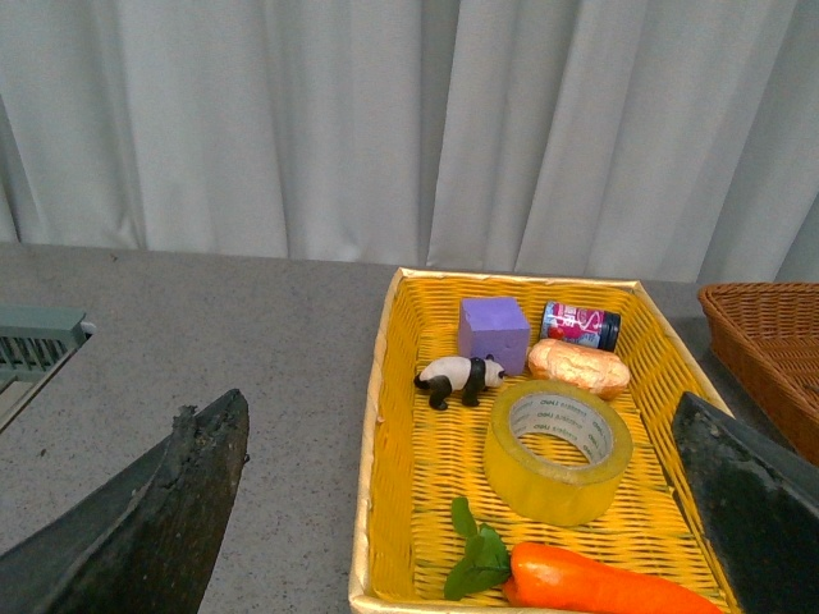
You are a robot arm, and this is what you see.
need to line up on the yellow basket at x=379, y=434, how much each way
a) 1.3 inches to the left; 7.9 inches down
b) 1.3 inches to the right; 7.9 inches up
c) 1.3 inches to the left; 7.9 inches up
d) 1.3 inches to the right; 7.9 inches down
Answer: a
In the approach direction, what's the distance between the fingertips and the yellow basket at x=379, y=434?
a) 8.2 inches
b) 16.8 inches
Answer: a
